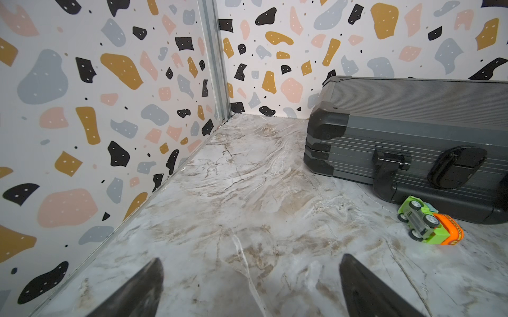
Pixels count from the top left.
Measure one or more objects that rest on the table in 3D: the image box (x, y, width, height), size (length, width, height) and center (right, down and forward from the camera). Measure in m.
green orange toy truck: [397, 196, 67, 49]; [0.050, 0.033, 0.030]; [0.195, 0.069, 0.203] m

